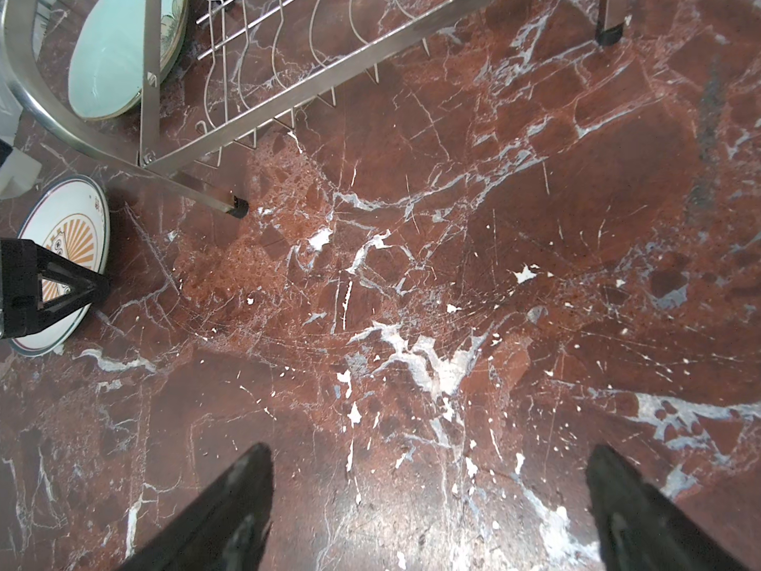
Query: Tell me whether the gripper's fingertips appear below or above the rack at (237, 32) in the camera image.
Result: Below
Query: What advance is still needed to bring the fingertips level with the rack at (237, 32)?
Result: About 369 millimetres
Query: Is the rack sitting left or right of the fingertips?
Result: Left
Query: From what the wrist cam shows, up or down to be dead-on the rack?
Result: Up
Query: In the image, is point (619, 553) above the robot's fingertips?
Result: No
